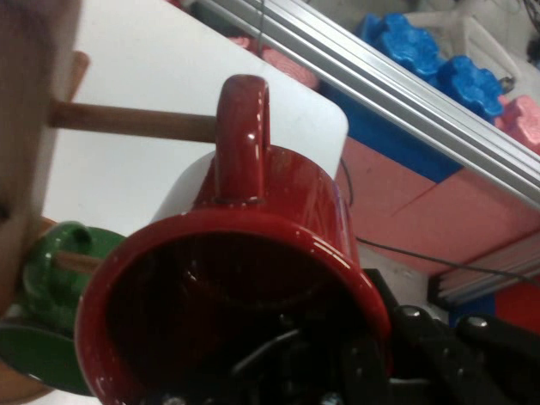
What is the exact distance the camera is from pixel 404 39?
940mm

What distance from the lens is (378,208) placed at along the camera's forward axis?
1.183m

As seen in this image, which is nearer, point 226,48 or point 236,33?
point 226,48

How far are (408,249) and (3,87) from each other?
1.223 metres

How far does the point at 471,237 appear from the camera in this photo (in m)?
1.207

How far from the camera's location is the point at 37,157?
0.644 ft

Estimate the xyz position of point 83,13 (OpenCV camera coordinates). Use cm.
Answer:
(-19.6, -19.9, 55.2)

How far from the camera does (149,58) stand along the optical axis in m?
0.565

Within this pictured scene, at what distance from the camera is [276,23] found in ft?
2.637

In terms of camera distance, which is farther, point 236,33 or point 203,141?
point 236,33

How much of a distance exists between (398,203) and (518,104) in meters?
0.307

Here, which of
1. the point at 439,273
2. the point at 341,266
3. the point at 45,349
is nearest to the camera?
the point at 341,266

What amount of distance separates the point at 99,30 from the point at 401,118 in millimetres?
536

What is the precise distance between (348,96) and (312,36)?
14.9 centimetres

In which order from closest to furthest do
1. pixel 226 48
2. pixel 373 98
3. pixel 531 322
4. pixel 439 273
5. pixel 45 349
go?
1. pixel 45 349
2. pixel 226 48
3. pixel 373 98
4. pixel 531 322
5. pixel 439 273

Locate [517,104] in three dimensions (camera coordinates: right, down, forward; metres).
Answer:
(0.473, -0.187, 1.002)

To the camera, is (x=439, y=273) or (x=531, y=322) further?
(x=439, y=273)

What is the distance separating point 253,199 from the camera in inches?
5.16

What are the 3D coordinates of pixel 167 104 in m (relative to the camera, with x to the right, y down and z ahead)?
(-0.108, -0.103, 0.549)

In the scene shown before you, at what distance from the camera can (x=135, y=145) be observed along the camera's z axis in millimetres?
511

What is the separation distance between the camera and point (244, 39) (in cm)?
90.3

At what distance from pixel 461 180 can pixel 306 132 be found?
0.549 meters

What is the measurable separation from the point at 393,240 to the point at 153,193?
0.894 meters
